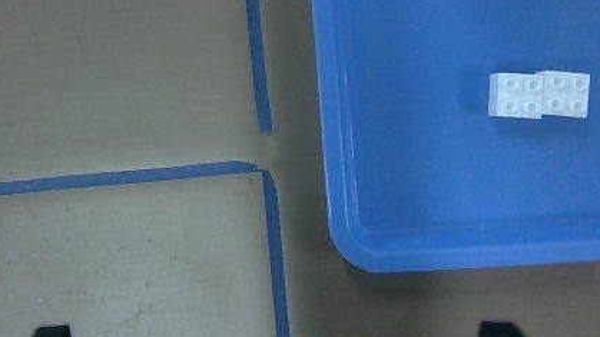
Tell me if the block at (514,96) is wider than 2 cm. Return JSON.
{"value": true}
